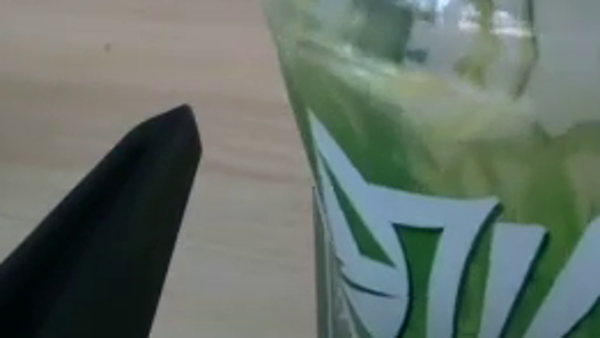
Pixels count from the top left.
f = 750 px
Depth-wise, point (x=221, y=311) or point (x=56, y=171): which comes first? -> point (x=221, y=311)
Depth-wise, point (x=10, y=134) or point (x=270, y=304): which comes first? -> point (x=270, y=304)
Depth-wise, point (x=63, y=139) or point (x=214, y=316): which comes first? -> point (x=214, y=316)
Work out how far point (x=274, y=332) is from point (x=56, y=171). Give it in meters. -> 0.116
Estimate how far point (x=221, y=311) lies from point (x=270, y=304) in the physical scene. Give it in meters. -> 0.014
